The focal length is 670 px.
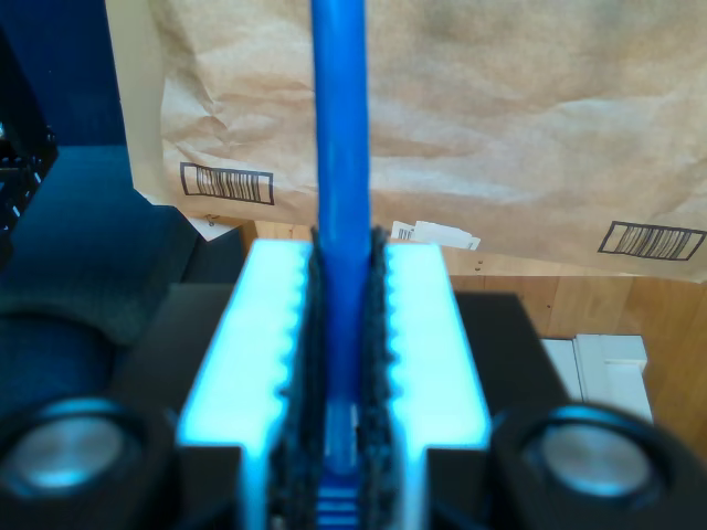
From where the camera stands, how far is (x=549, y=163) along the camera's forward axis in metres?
0.54

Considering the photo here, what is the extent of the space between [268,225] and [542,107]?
27.0 cm

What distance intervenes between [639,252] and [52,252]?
0.81 meters

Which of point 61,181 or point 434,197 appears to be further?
point 61,181

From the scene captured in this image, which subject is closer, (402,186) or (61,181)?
(402,186)

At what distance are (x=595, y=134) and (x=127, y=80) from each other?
1.186ft

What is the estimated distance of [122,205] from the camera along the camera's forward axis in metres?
1.09

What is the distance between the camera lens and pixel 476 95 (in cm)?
51.2

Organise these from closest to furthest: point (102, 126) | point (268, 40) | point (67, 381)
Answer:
point (268, 40), point (102, 126), point (67, 381)

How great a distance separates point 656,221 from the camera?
563 millimetres

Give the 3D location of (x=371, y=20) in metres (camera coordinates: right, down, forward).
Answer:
(0.007, -0.174, 0.485)

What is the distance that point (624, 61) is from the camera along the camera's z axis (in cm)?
48.4

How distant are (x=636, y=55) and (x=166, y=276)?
0.80m

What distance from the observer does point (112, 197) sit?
1103mm

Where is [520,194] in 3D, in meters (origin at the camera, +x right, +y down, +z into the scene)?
(0.131, -0.056, 0.556)

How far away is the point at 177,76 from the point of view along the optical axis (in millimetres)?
512

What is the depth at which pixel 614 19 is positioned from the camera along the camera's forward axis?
1.526ft

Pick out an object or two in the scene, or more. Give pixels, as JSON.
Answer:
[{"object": "cable", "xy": [339, 109]}]
